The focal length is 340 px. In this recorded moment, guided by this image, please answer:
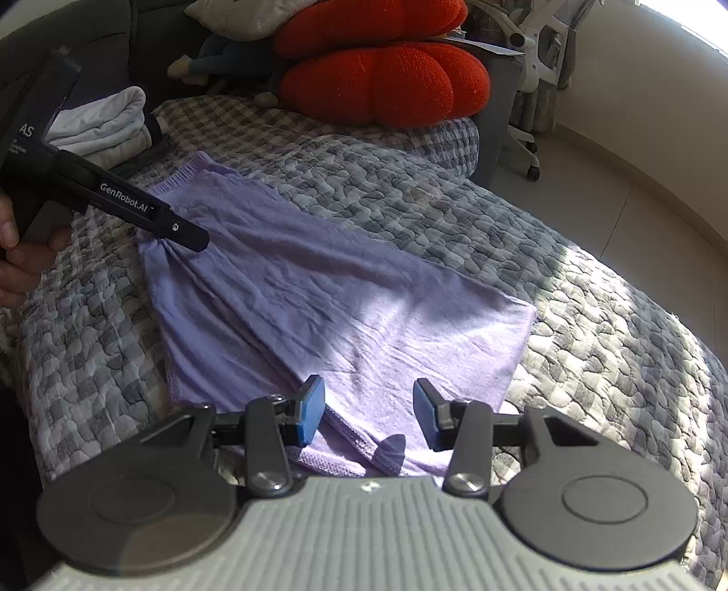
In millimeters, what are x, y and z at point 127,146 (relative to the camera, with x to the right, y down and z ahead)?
(-339, -219, 351)

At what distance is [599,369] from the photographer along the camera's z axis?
0.20 m

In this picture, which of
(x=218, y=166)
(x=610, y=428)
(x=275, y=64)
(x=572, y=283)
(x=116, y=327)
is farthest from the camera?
(x=275, y=64)

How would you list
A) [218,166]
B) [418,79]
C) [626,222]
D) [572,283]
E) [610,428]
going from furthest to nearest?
1. [626,222]
2. [418,79]
3. [218,166]
4. [572,283]
5. [610,428]

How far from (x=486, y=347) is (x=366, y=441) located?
0.308 feet

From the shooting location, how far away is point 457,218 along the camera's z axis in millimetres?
308

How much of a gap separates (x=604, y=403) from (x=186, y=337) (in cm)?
28.3

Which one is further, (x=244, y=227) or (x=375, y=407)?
(x=244, y=227)

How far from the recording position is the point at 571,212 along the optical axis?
1101 mm

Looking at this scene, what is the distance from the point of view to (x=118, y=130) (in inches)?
12.98

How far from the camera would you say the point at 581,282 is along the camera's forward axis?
0.841 feet

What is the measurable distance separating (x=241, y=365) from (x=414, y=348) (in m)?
0.10

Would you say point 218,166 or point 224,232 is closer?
point 224,232

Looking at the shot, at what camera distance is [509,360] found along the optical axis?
0.19 meters

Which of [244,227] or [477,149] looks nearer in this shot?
[244,227]

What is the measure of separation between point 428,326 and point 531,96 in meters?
1.81

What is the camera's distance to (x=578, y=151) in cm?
155.3

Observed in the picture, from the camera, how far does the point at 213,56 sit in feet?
1.73

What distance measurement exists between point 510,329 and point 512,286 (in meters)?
0.06

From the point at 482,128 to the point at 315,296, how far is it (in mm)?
620

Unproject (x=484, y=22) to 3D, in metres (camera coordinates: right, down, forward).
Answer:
(0.417, -0.991, 0.840)

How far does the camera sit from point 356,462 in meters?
0.15

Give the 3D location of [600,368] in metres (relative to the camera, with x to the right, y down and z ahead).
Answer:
(0.170, 0.049, 0.201)
